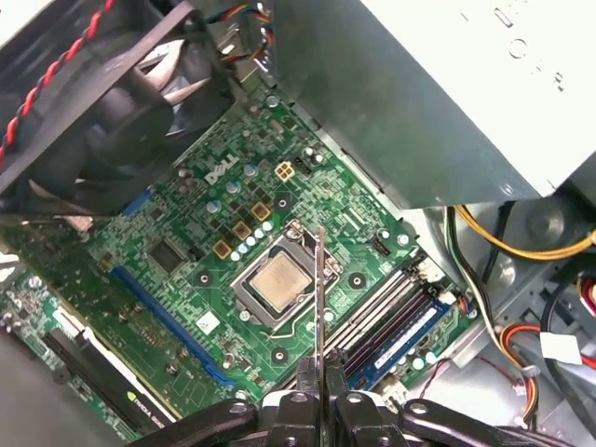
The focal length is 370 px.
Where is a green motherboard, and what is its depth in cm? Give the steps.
Position in the image: (214, 246)
Edge pixels: (96, 334), (358, 178)
Size in pixels = √((358 - 96)² + (334 - 178)²) = 305 px
Actual size ≈ 18.5 cm
Depth = focal length · actual size / size in pixels = 370 · 18.5 / 305 = 22.4 cm
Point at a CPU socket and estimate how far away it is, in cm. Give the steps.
Position in the image: (274, 288)
Edge pixels: (259, 256), (307, 303)
Size in pixels = √((307 - 259)² + (303 - 256)²) = 67 px
Actual size ≈ 4.6 cm
Depth = focal length · actual size / size in pixels = 370 · 4.6 / 67 = 25.4 cm
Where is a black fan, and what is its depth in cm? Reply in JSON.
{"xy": [121, 112], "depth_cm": 13.9}
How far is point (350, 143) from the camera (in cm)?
24.3
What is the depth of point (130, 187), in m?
0.20
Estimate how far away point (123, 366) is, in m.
0.18
